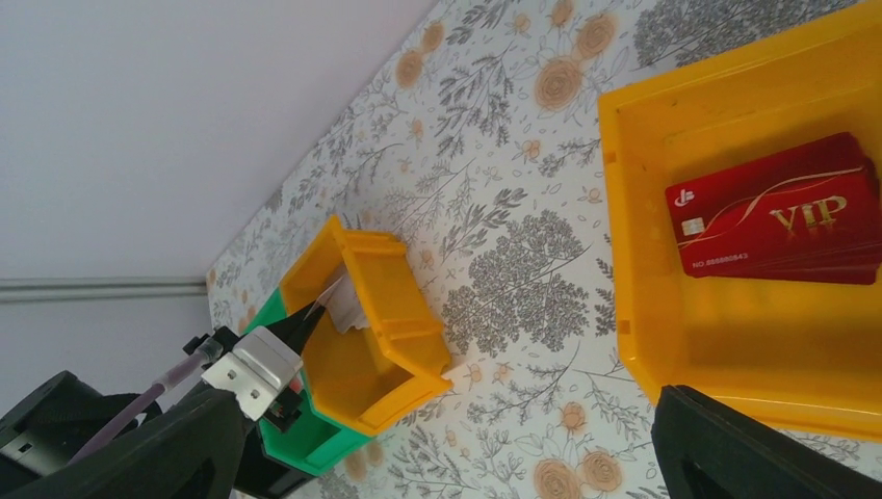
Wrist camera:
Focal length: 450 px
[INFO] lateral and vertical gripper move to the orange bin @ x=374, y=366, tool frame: Left by 3.2 inches / down by 9.4 inches.
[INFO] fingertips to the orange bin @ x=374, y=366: 15.5 inches.
